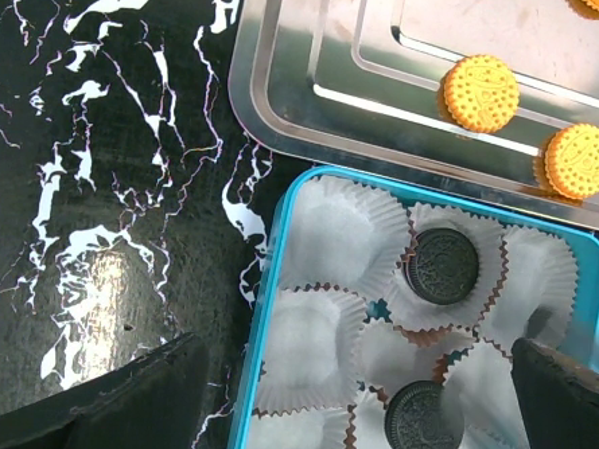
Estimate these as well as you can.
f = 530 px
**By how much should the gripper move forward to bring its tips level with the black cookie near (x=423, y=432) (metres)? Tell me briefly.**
About 0.040 m.

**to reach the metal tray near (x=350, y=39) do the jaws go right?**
No

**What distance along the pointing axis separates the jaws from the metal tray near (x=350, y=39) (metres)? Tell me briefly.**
0.227 m ahead.

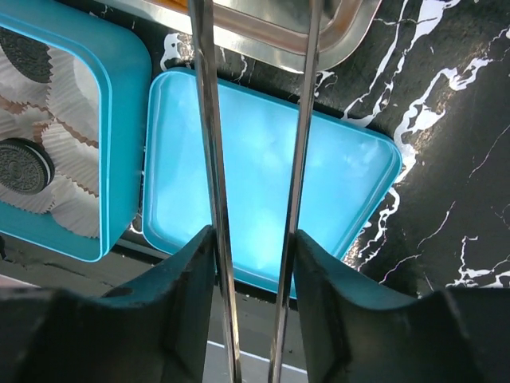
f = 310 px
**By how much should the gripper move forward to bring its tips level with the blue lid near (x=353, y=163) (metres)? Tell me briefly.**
About 0.087 m.

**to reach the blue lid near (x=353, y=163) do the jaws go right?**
Yes

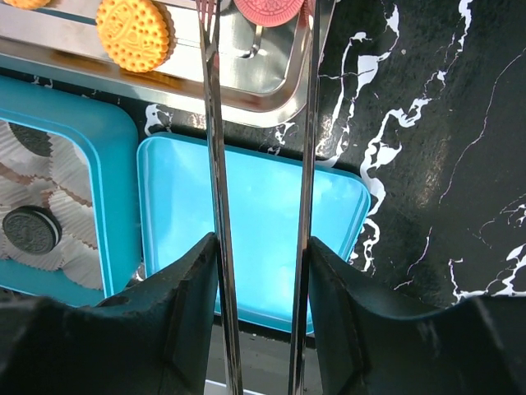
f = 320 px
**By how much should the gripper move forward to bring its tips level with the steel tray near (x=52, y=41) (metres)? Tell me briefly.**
About 0.154 m.

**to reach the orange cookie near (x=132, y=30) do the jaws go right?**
No

